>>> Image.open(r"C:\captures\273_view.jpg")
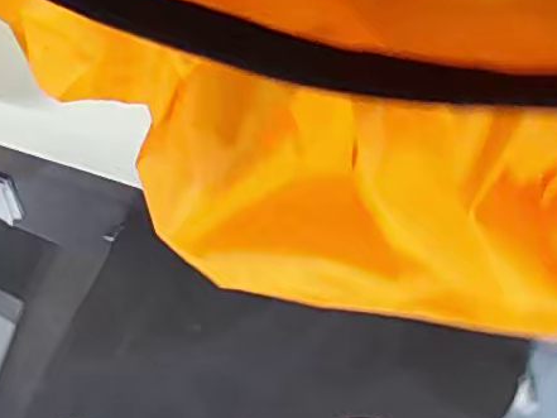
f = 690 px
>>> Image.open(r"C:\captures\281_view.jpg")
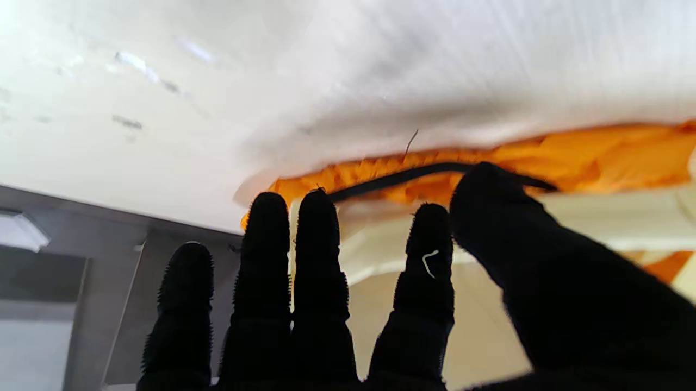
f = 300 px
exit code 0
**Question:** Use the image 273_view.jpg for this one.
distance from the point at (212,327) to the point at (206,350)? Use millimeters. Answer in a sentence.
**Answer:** As the crow flies, the point at (212,327) to the point at (206,350) is 19 mm.

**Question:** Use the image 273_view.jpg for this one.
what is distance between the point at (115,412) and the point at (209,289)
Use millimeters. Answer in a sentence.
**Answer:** A straight line from the point at (115,412) to the point at (209,289) would be 126 mm long.

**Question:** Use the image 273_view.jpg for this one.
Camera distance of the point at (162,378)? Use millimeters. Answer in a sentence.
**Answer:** The point at (162,378) lies at roughly 546 mm from the camera.

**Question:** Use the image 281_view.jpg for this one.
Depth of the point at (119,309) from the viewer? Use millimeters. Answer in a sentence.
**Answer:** Looking through the camera, the point at (119,309) is about 410 mm away.

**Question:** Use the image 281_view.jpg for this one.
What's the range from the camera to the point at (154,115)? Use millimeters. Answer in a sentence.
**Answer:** Seen from the camera, the point at (154,115) lies at a depth of 198 mm.

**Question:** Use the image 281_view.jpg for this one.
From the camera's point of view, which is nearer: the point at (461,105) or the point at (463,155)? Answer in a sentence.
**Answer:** Between the point at (461,105) and the point at (463,155), the one closer to the camera is the point at (461,105).

